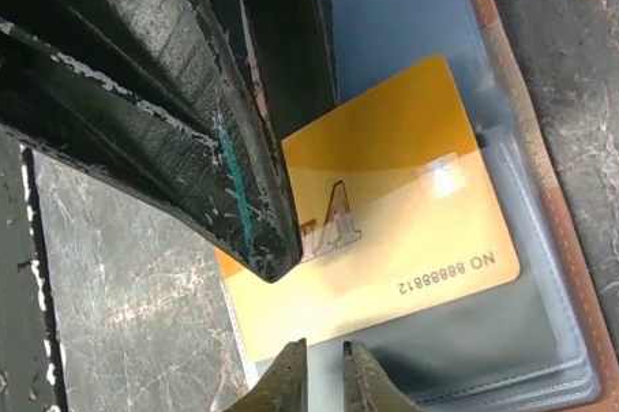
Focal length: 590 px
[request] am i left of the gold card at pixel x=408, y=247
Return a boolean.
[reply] true
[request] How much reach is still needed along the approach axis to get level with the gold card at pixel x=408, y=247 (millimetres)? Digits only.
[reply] 16
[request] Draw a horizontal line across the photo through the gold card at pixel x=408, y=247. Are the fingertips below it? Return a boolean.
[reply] true
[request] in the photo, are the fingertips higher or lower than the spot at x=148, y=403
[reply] higher
